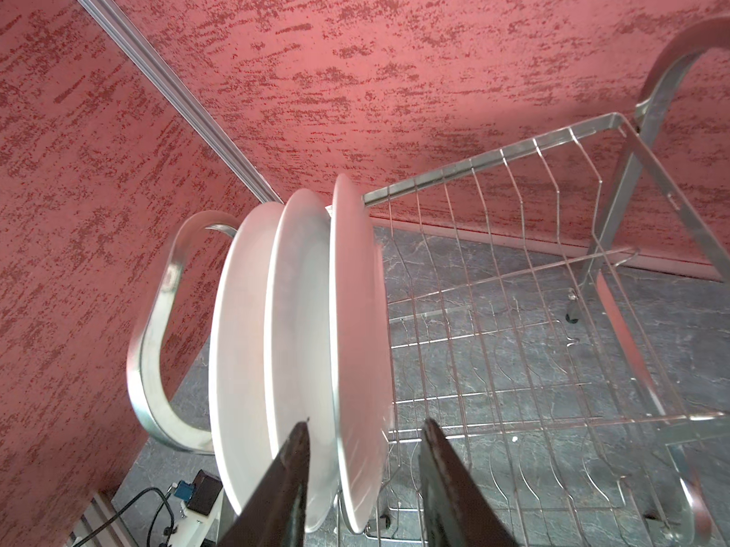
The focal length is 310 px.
Need the closer of the spot at pixel (350, 69) and the spot at pixel (383, 28) to the camera.
Answer:
The spot at pixel (383, 28)
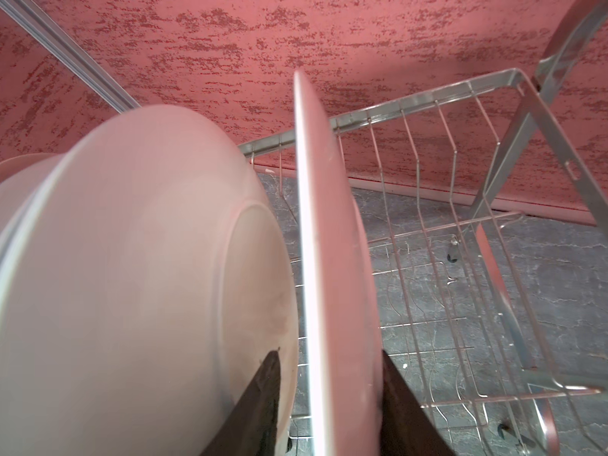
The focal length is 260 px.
Need the closer of the spot at pixel (53, 16) and the spot at pixel (509, 46) to the camera.
Answer:
The spot at pixel (509, 46)
